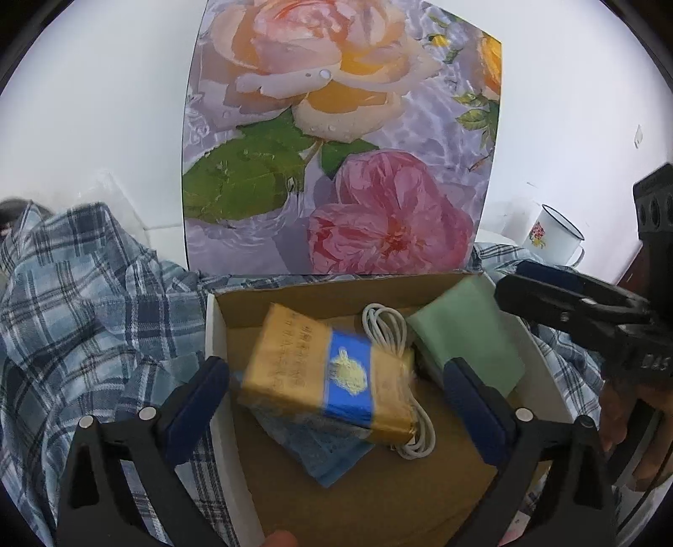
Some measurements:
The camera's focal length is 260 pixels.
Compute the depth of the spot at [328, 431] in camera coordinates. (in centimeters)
That's 10.8 centimeters.
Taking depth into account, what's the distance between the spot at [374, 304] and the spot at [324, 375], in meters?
Around 0.092 meters, point to point.
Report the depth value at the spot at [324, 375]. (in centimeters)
Estimated at 11.2 centimeters.
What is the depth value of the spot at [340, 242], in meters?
0.228 meters from the camera.
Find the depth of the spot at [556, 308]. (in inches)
It's 3.4 inches away.
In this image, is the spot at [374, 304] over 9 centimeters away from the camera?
yes
